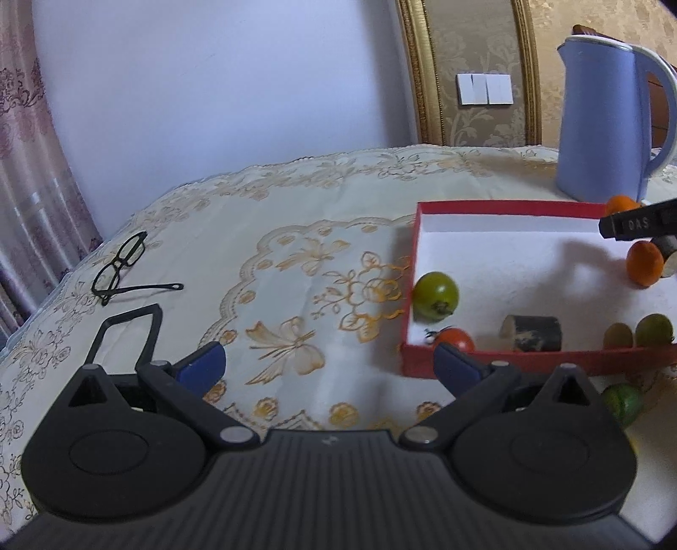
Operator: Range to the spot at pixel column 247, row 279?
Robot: 32 cm.
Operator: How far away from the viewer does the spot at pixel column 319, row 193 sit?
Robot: 47 cm.
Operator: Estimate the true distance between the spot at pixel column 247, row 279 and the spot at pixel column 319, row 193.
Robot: 21 cm.
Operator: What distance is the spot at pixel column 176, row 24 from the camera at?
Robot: 65 cm.
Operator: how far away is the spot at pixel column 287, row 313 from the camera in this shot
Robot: 26 cm.
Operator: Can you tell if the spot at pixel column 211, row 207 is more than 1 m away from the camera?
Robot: No.
